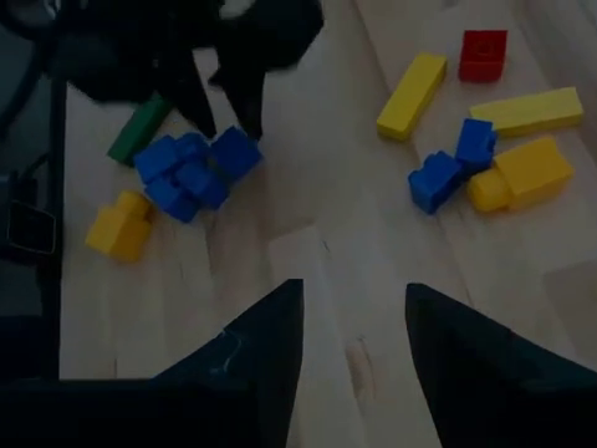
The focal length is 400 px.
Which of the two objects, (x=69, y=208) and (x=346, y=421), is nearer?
(x=346, y=421)

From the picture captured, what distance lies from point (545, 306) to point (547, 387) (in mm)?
233

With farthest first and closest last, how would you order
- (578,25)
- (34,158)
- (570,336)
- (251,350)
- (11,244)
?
(34,158) > (11,244) > (578,25) > (570,336) > (251,350)

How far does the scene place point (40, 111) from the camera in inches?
18.63

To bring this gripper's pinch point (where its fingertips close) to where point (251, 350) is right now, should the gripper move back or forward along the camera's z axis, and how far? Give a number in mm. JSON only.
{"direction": "back", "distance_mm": 41}

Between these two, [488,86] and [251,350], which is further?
[488,86]

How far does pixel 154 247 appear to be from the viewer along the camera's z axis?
36.1 centimetres

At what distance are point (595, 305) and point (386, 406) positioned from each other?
5.74 inches

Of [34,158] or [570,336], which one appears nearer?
[570,336]

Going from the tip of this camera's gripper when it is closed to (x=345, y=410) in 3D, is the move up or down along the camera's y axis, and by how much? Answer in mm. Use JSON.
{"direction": "down", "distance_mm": 105}

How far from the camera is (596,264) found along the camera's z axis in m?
0.246

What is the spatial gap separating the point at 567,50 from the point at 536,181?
0.439 ft

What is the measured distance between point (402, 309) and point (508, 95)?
185 mm

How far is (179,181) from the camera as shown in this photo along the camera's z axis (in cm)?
33.5

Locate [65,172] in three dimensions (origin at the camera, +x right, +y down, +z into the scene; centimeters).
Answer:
(-24.0, -5.3, 42.8)

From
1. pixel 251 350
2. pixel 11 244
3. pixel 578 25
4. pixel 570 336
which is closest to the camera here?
pixel 251 350

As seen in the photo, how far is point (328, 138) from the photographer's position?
34.1cm

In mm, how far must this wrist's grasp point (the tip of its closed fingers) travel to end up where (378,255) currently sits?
191

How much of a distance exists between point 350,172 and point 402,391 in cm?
16.6

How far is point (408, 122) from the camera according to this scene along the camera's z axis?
0.305 m

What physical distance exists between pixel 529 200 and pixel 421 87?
120 millimetres

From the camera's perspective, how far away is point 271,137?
0.361 meters

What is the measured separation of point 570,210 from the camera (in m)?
0.262

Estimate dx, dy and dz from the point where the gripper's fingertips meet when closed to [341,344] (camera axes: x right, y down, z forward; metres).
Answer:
(0.014, 0.065, 0.173)

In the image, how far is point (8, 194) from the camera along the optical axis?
0.368 metres

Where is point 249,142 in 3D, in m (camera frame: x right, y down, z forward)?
(-0.041, -0.068, 0.343)

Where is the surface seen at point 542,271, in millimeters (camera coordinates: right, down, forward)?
(160, 31, 255)
